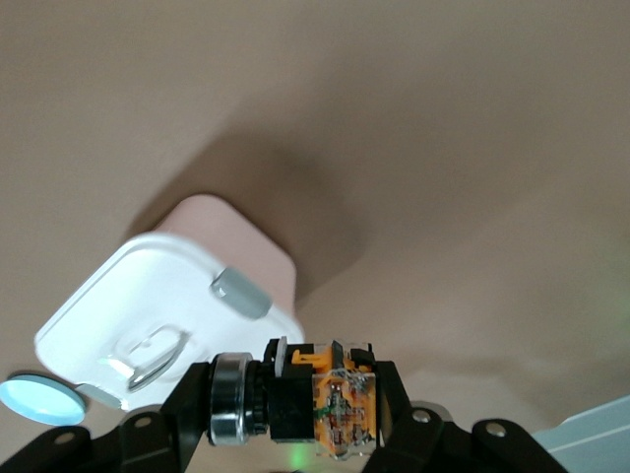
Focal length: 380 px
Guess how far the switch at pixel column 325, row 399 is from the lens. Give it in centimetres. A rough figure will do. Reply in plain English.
The depth of the switch at pixel column 325, row 399 is 14 centimetres.
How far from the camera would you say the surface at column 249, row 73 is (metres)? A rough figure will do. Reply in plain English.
The surface at column 249, row 73 has a depth from the camera of 0.41 metres.
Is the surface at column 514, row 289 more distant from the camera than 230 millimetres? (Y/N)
Y
